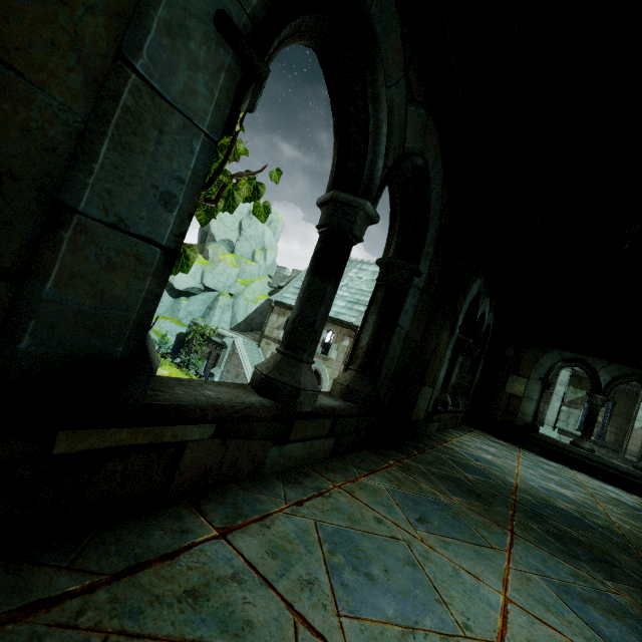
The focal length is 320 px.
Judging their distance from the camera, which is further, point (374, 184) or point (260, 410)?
point (374, 184)

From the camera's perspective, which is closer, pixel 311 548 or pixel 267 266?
pixel 311 548

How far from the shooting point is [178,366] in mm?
24328

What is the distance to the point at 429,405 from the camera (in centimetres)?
417

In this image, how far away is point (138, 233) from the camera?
897 millimetres

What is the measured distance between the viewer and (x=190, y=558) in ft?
3.23

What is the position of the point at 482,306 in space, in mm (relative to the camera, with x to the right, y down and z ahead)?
(2659, -240, 5301)

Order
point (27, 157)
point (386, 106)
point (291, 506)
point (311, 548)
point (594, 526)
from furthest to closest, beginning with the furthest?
point (594, 526) → point (386, 106) → point (291, 506) → point (311, 548) → point (27, 157)

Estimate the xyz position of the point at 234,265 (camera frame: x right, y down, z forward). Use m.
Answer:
(-8.38, -5.37, 30.98)

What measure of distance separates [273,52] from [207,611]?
180 cm

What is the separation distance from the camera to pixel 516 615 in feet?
4.14

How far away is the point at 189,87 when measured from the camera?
91 centimetres

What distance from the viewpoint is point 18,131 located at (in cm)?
67

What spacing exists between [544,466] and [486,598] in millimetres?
5166

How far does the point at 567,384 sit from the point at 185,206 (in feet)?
77.5

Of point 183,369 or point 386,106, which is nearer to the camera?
point 386,106

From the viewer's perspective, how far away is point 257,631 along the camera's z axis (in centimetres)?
83

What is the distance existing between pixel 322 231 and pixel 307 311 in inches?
18.7

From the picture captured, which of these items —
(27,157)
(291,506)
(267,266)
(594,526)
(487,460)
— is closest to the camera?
(27,157)

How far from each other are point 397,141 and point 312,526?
2048 millimetres

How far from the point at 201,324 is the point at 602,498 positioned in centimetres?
2577

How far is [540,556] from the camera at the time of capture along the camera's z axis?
6.14 feet

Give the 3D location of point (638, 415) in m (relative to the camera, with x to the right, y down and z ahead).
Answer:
(16.84, 5.03, 17.03)
